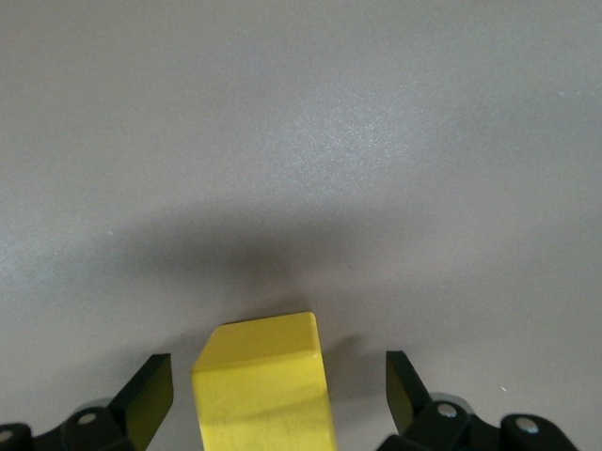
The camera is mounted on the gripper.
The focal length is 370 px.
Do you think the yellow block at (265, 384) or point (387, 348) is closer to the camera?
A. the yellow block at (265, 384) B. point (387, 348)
A.

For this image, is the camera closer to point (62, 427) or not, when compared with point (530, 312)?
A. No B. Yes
B.

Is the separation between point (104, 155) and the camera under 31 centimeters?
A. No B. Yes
B.

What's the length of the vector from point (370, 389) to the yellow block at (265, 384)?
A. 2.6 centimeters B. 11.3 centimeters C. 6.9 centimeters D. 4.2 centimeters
C.

